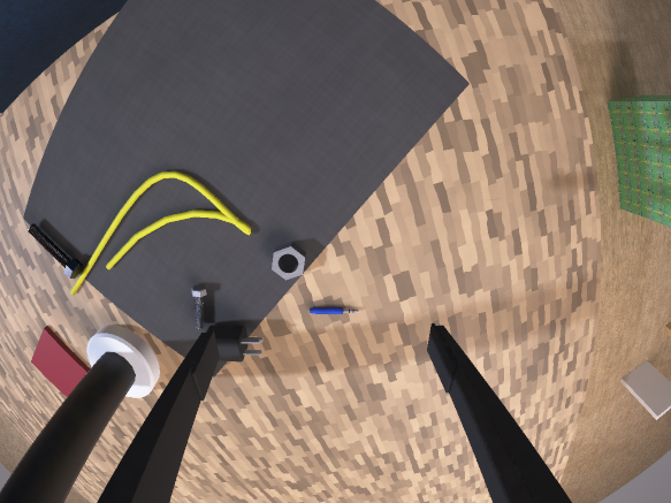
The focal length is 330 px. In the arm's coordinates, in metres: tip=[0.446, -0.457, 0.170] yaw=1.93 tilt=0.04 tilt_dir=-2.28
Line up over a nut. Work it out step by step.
Nut: pixel (283, 268)
Where the gripper would land: (323, 220)
Offset right in the picture ≈ -0.034 m
Offset up in the picture ≈ -0.037 m
Picture right, in the arm's axes = (cos(yaw), sin(yaw)) = (cos(1.93), sin(1.93)) = (-0.352, 0.936)
Picture up, in the arm's axes = (-sin(yaw), cos(yaw)) = (-0.936, -0.352)
Move = offset right · picture right + offset up · picture up = -0.034 · (-0.352, 0.936) + (-0.037) · (-0.936, -0.352) = (0.047, -0.019) m
New position = tip + move = (0.446, -0.457) + (0.047, -0.019) = (0.493, -0.476) m
Distance to move = √(0.047² + (-0.019)²) = 0.051 m
Lined up before the move (within 0.02 m)? 0.051 ≥ 0.02, so no
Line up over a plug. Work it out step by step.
Plug: pixel (332, 310)
Where the gripper would land: (323, 220)
Offset right in the picture ≈ 0.006 m
Offset up in the picture ≈ -0.079 m
Picture right, in the arm's axes = (cos(yaw), sin(yaw)) = (cos(1.93), sin(1.93)) = (-0.352, 0.936)
Picture up, in the arm's axes = (-sin(yaw), cos(yaw)) = (-0.936, -0.352)
Move = offset right · picture right + offset up · picture up = 0.006 · (-0.352, 0.936) + (-0.079) · (-0.936, -0.352) = (0.072, 0.033) m
New position = tip + move = (0.446, -0.457) + (0.072, 0.033) = (0.518, -0.424) m
Distance to move = √(0.072² + 0.033²) = 0.079 m
Lined up before the move (within 0.02 m)? 0.079 ≥ 0.02, so no
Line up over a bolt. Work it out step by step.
Bolt: pixel (199, 304)
Where the gripper would land: (323, 220)
Offset right in the picture ≈ -0.114 m
Offset up in the picture ≈ -0.070 m
Picture right, in the arm's axes = (cos(yaw), sin(yaw)) = (cos(1.93), sin(1.93)) = (-0.352, 0.936)
Picture up, in the arm's axes = (-sin(yaw), cos(yaw)) = (-0.936, -0.352)
Move = offset right · picture right + offset up · picture up = -0.114 · (-0.352, 0.936) + (-0.070) · (-0.936, -0.352) = (0.106, -0.082) m
New position = tip + move = (0.446, -0.457) + (0.106, -0.082) = (0.552, -0.539) m
Distance to move = √(0.106² + (-0.082)²) = 0.134 m
Lined up before the move (within 0.02 m)? 0.134 ≥ 0.02, so no
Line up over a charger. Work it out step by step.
Charger: pixel (234, 342)
Where the gripper would land: (323, 220)
Offset right in the picture ≈ -0.080 m
Offset up in the picture ≈ -0.096 m
Picture right, in the arm's axes = (cos(yaw), sin(yaw)) = (cos(1.93), sin(1.93)) = (-0.352, 0.936)
Picture up, in the arm's axes = (-sin(yaw), cos(yaw)) = (-0.936, -0.352)
Move = offset right · picture right + offset up · picture up = -0.080 · (-0.352, 0.936) + (-0.096) · (-0.936, -0.352) = (0.118, -0.041) m
New position = tip + move = (0.446, -0.457) + (0.118, -0.041) = (0.564, -0.498) m
Distance to move = √(0.118² + (-0.041)²) = 0.125 m
Lined up before the move (within 0.02 m)? 0.125 ≥ 0.02, so no
